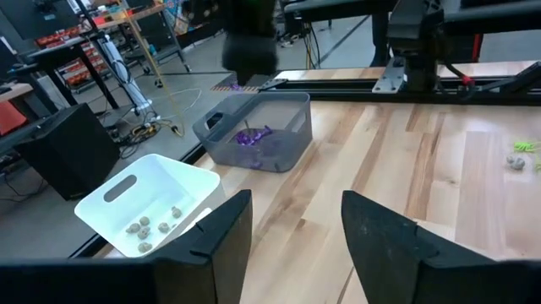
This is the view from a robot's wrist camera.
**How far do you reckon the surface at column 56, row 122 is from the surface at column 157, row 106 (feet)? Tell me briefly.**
roughly 4.8 ft

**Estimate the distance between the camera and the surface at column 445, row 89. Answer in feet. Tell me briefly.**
Depth: 1.6 ft.

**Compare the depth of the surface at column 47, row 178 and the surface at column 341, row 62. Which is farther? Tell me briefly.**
The surface at column 341, row 62 is farther.

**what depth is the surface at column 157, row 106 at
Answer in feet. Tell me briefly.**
11.4 ft from the camera.

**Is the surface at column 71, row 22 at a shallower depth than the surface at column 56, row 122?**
no

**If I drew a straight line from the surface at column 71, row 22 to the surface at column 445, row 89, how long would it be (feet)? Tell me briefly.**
roughly 11.6 ft

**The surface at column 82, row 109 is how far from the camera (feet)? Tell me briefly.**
Approximately 7.5 ft.

